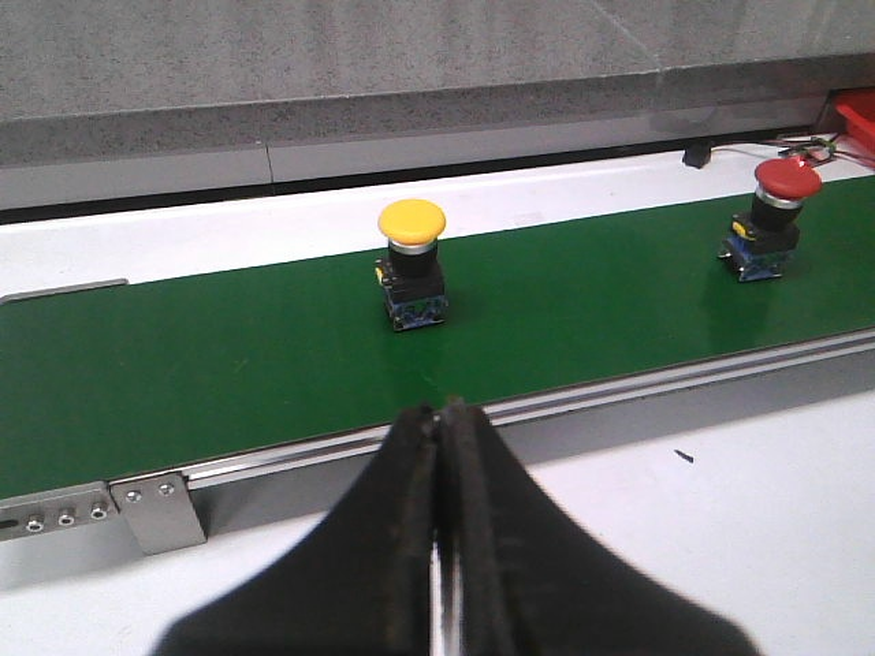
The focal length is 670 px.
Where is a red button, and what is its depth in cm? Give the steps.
Location: (788, 178)
Edge pixels: (756, 179), (819, 179)
Span in pixels = 819 − 756 = 63 px
True span ≈ 3.6 cm
Distance = focal length × true span / span in pixels = 670 × 3.6 / 63 = 38.3 cm
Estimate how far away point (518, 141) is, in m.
0.66
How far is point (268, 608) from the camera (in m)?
0.06
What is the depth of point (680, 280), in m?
0.45
